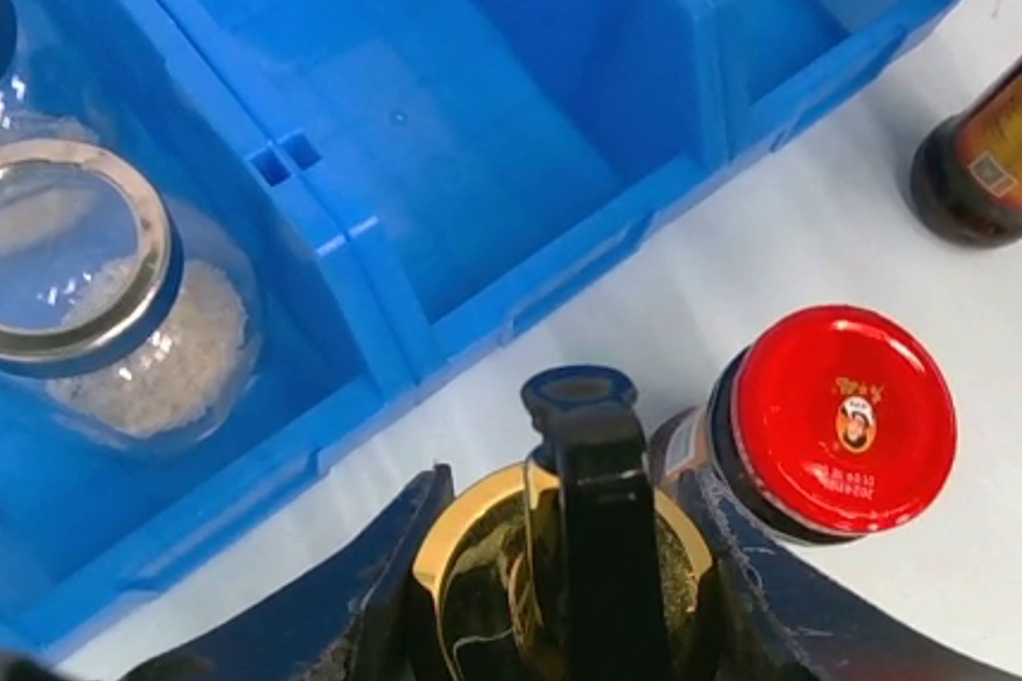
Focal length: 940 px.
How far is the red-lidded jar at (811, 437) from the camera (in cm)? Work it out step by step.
True size ≈ 6.2 cm
Endpoints: (738, 357), (892, 526)
Apparent size = √((892 − 738)² + (526 − 357)²) = 229 px
Distance from the camera = focal length × true size ÷ apparent size = 940 × 6.2 ÷ 229 = 25.4 cm
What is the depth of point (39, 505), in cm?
33.6
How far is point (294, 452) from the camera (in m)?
0.306
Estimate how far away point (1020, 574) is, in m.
0.401
